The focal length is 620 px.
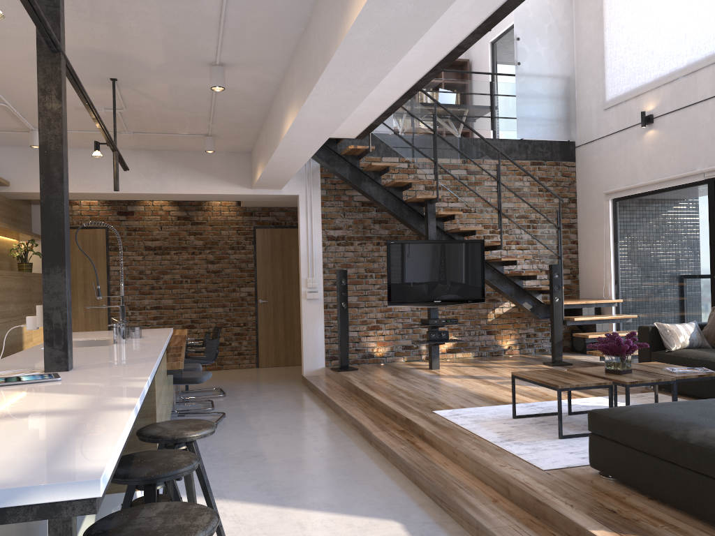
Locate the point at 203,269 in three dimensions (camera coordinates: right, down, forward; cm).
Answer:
(-226, -11, 911)

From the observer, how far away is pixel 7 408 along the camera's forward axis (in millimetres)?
1911

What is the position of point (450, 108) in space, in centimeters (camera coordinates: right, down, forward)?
(126, -228, 835)

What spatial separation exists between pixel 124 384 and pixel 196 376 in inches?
134

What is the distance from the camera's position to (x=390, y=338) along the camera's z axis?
799cm

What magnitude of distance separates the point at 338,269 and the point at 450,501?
15.6 feet

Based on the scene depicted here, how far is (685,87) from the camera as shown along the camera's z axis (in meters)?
6.76

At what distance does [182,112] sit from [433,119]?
2.88m

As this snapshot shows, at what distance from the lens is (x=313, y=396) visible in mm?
6896

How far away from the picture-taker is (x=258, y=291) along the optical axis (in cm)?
929

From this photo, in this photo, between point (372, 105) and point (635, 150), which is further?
point (635, 150)

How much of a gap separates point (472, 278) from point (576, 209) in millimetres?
2466

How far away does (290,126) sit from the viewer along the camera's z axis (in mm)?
4564

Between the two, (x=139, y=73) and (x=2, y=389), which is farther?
(x=139, y=73)

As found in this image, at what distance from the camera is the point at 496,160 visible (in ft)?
27.6

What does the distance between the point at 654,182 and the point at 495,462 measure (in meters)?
4.98

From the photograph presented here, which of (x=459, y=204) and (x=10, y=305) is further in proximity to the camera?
(x=459, y=204)

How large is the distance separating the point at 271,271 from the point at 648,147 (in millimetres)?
5354

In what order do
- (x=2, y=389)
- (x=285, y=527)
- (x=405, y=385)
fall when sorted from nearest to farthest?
1. (x=2, y=389)
2. (x=285, y=527)
3. (x=405, y=385)

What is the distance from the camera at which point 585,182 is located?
8.51m

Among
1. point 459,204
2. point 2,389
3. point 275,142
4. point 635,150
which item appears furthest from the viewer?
point 459,204

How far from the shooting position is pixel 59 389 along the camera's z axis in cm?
225

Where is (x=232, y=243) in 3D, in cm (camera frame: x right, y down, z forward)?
(-186, -50, 922)
